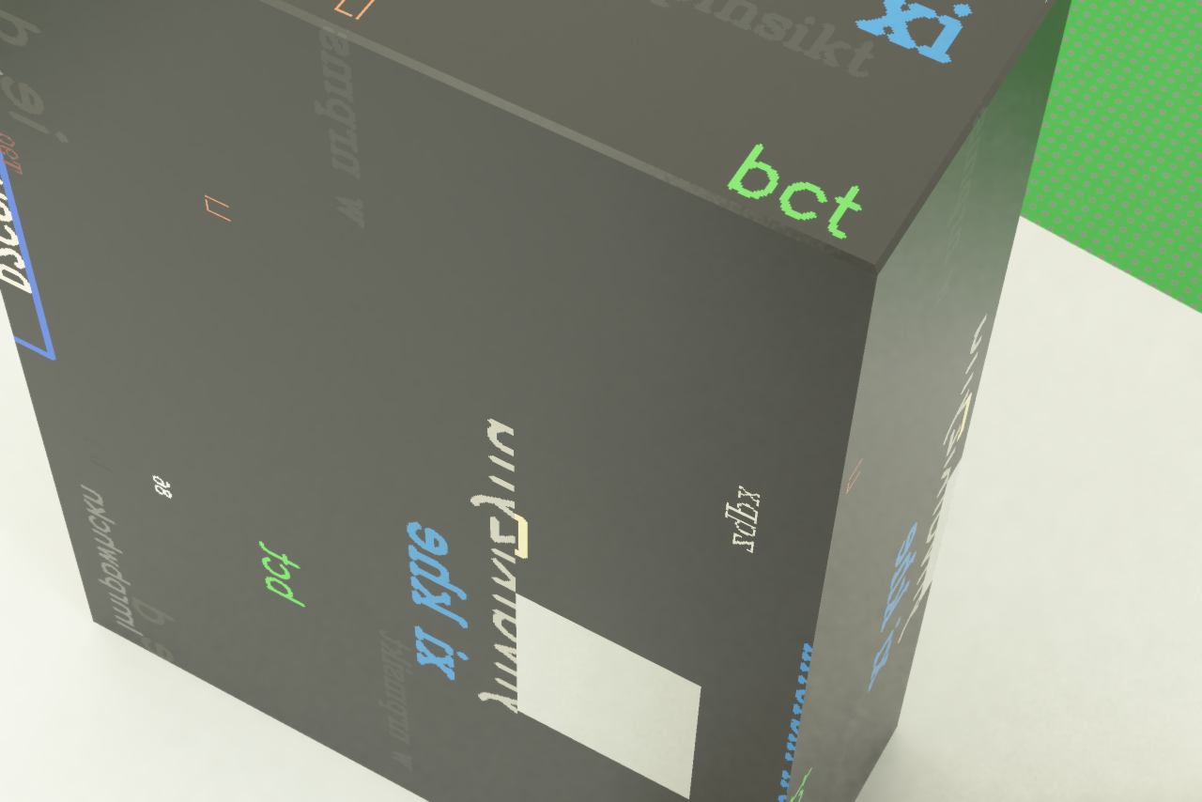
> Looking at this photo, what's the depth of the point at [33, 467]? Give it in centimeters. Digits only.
53.9
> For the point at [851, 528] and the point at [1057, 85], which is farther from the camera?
point at [1057, 85]
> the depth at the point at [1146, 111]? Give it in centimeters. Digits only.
165.7
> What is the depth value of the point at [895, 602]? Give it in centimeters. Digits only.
43.2
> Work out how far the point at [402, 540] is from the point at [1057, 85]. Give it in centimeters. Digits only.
131.2
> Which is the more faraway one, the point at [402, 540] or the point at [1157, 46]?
point at [1157, 46]
